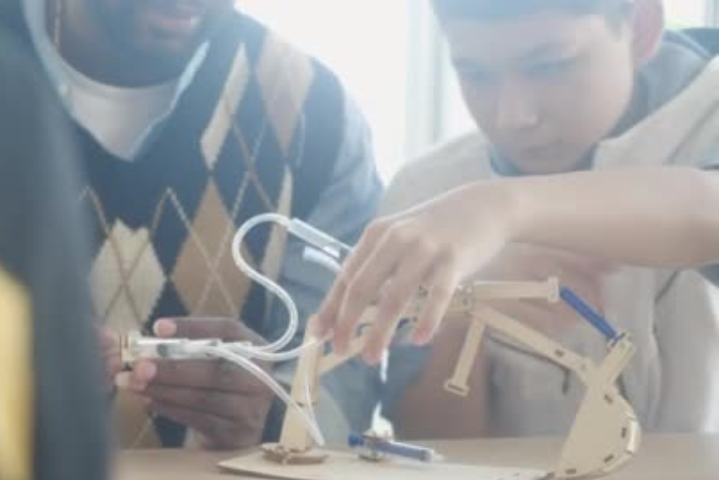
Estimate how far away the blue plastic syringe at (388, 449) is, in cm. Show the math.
Endpoints: (347, 440), (441, 458)
Actual size ≈ 5.9 cm
Apparent size = √((441 − 347)² + (458 − 440)²) = 96 px
Focal length ≈ 2350 px
Depth = focal length × actual size / apparent size = 2350 × 5.9 / 96 = 144.4 cm
